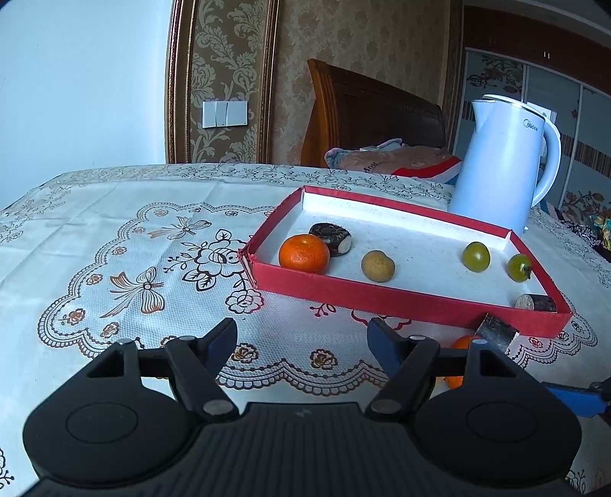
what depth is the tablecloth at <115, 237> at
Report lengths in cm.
Approx. 29.0 centimeters.
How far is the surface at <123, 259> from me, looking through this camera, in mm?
Approx. 254 millimeters.
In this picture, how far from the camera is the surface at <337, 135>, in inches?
Approx. 46.3 inches.
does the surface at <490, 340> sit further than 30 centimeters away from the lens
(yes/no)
No.
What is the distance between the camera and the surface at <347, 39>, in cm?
Approx. 114.5 centimeters.
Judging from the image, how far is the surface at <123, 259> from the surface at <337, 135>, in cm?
Approx. 111.4 centimeters.
